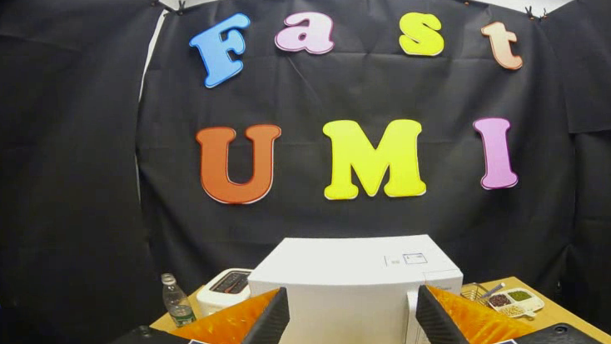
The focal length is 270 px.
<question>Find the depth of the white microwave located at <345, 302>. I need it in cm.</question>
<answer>approx. 40.1 cm</answer>
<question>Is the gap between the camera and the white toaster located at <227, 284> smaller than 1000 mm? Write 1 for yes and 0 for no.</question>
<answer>1</answer>
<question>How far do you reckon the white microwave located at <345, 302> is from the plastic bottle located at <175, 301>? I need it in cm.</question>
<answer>approx. 36.1 cm</answer>
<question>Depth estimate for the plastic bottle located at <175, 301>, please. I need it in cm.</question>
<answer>approx. 45.8 cm</answer>
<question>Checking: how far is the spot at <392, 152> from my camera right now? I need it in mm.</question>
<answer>approx. 839 mm</answer>
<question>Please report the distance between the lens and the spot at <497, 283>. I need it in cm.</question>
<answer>approx. 61.6 cm</answer>
